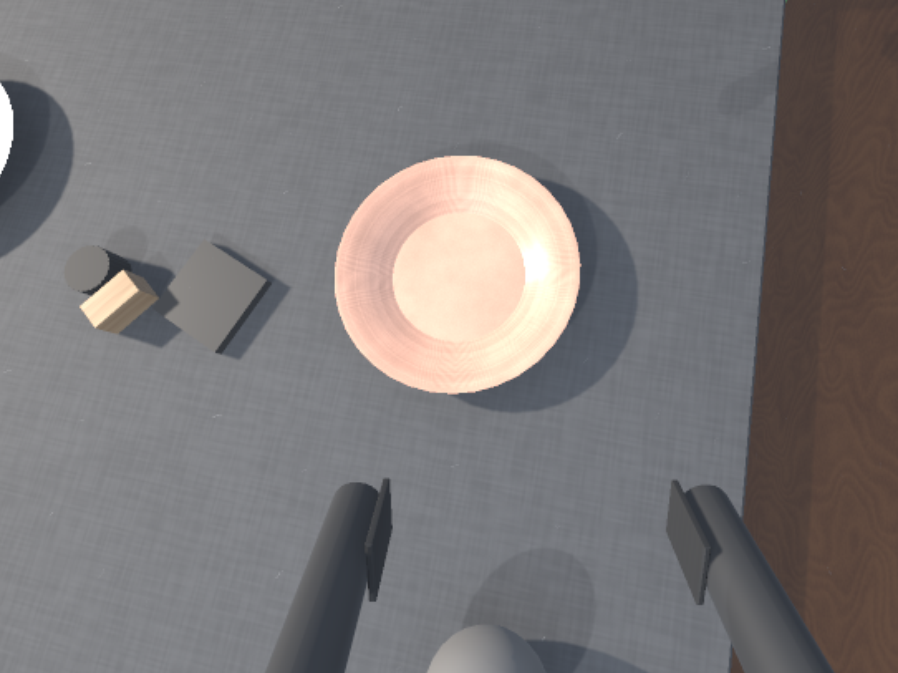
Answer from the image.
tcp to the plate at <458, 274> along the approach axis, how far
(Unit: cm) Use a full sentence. In the pointing direction, the distance still to close between the jaws and the plate at <458, 274> is 26.9 centimeters.
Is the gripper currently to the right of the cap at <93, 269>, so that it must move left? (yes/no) Yes
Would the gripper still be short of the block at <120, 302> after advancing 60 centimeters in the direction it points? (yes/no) No
